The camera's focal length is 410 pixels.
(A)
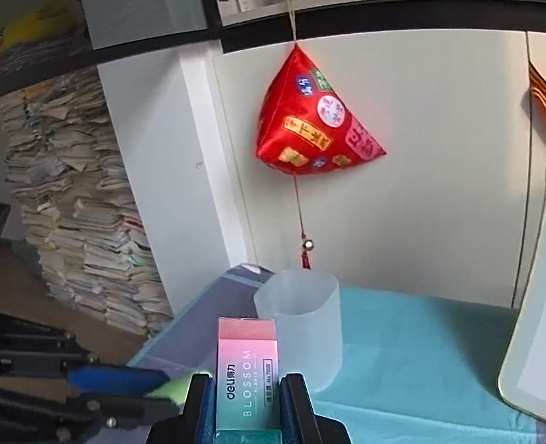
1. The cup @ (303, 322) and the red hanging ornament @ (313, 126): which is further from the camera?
red hanging ornament
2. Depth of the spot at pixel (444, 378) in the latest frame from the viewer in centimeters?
34.3
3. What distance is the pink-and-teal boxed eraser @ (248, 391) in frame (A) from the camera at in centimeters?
11.4
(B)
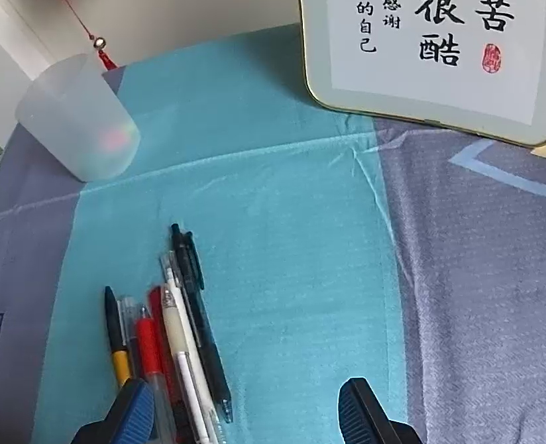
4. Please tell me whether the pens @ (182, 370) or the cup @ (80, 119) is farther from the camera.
cup
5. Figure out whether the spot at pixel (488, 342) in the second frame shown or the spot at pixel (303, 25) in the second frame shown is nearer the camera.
spot at pixel (488, 342) in the second frame shown
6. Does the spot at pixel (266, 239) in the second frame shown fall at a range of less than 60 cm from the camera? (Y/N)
Y
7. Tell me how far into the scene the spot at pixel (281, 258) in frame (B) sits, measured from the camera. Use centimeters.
25.3
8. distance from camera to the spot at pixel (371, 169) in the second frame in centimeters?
27.0
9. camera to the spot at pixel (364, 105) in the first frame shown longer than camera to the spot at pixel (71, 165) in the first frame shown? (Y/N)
N
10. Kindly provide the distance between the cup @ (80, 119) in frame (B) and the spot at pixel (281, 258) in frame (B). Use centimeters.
18.7
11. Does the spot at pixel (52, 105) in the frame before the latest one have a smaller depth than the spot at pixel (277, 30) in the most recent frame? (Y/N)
N
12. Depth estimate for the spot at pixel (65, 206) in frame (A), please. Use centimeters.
126.8
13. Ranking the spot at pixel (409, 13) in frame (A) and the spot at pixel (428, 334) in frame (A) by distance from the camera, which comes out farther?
spot at pixel (409, 13) in frame (A)
